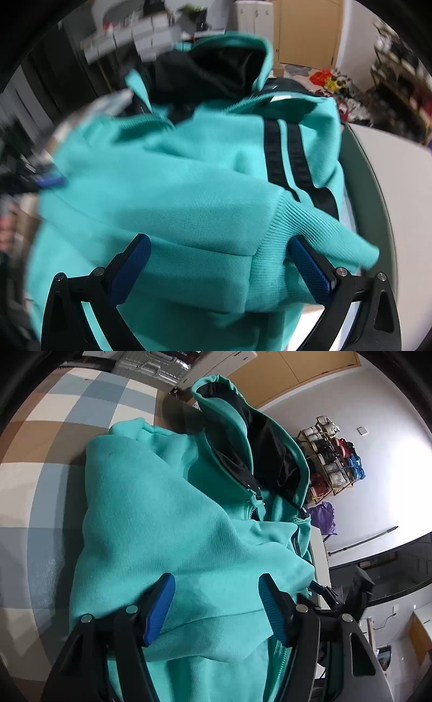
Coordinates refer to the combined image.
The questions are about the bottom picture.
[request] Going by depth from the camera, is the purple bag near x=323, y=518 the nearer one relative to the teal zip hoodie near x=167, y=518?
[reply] no
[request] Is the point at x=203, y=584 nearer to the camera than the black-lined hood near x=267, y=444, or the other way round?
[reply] the point at x=203, y=584
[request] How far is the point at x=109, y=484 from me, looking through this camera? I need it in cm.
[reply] 8.4 centimetres
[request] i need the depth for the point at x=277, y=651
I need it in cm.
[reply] 18.7 centimetres
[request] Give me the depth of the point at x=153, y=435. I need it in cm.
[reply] 15.7 centimetres
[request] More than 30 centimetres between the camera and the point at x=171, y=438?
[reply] no
